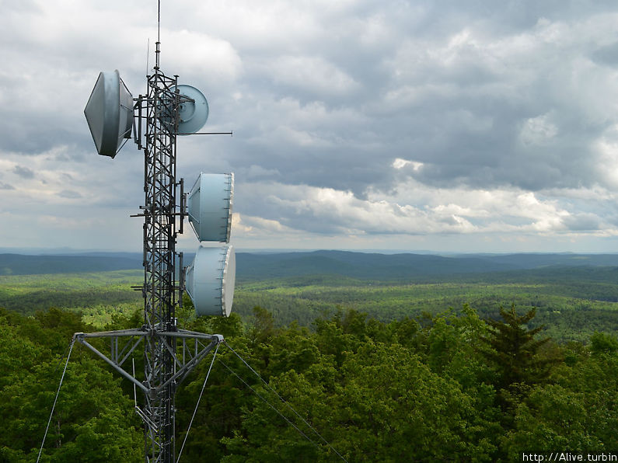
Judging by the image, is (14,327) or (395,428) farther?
(14,327)

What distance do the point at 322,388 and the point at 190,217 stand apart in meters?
15.4

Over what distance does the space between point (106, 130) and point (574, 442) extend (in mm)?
19689

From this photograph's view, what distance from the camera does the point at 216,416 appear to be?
32139 millimetres

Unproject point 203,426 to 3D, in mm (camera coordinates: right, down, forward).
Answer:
(-7569, 13915, 30508)

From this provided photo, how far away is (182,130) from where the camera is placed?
13514mm

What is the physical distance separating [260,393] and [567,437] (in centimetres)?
1521

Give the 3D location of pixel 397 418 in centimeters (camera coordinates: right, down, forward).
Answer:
(406, 862, 2000)

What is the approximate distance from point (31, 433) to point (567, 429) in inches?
1002

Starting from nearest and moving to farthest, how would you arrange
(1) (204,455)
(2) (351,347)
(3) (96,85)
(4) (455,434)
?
(3) (96,85), (4) (455,434), (1) (204,455), (2) (351,347)

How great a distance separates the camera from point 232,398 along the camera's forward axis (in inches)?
1261

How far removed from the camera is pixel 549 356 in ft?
134

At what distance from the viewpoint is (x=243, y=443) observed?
92.2ft

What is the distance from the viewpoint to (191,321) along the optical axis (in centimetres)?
4842

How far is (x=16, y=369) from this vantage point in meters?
27.4

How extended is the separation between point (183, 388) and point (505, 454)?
23537 millimetres

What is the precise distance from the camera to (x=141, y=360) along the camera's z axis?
113ft

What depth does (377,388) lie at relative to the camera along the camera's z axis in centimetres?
2162

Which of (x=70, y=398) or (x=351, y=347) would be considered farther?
(x=351, y=347)

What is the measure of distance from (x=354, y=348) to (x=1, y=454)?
26.5 m

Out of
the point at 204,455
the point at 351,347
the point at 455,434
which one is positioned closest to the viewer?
the point at 455,434

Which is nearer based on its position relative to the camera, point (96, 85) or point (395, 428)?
point (96, 85)

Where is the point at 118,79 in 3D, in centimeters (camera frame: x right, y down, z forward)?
(-537, -428, 1196)
